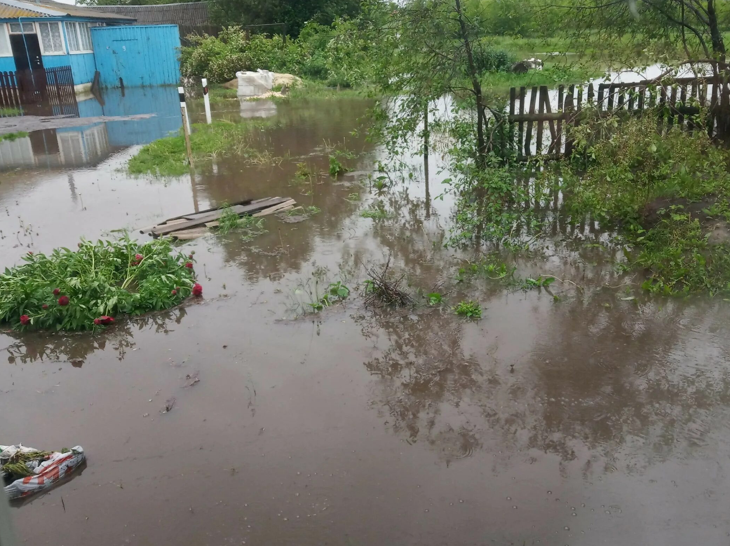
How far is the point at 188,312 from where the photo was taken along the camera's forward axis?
6.20 metres

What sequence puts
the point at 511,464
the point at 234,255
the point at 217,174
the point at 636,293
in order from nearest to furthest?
the point at 511,464
the point at 636,293
the point at 234,255
the point at 217,174

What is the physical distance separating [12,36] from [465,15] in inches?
788

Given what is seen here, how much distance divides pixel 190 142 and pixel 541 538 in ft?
36.1

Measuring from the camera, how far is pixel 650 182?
7.88 metres

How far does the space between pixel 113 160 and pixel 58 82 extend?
12.7m

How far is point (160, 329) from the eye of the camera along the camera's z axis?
5933mm

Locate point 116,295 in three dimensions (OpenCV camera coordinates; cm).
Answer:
(-227, 21, 614)

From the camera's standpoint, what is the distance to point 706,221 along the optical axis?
7.02 m

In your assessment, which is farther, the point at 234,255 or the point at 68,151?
the point at 68,151

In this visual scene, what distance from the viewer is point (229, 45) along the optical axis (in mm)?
26042

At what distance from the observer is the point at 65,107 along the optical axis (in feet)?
69.1

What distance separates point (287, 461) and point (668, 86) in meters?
7.54

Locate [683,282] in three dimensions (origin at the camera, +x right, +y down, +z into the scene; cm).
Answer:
(295, 9, 603)

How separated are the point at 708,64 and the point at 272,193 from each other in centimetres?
765

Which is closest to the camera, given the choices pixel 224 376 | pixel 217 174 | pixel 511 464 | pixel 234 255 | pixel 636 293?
pixel 511 464

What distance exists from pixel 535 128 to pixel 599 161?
6.03 meters

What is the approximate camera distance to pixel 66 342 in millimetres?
5791

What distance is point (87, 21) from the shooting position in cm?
2669

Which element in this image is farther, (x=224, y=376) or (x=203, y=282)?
(x=203, y=282)

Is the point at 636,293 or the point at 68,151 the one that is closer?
the point at 636,293

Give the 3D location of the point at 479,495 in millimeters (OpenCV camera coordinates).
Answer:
(646, 1254, 3719)

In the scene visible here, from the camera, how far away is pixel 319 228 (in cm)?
829
